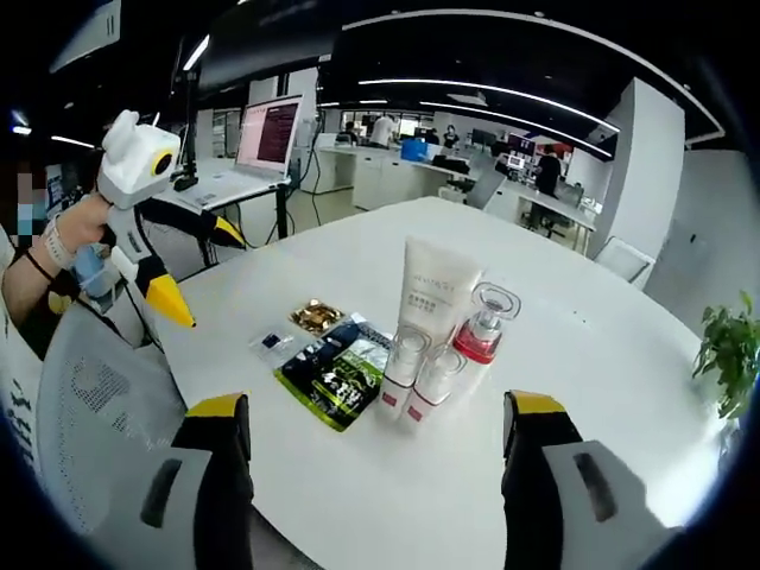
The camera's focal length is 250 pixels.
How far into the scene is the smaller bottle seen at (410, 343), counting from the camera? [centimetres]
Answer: 18.8 centimetres
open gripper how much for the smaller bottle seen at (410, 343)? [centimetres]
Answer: 2.6 centimetres
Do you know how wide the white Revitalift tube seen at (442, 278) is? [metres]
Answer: 0.052 metres
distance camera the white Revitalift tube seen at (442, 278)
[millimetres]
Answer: 181 millimetres
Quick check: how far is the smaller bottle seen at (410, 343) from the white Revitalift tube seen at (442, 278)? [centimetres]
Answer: 5.5 centimetres
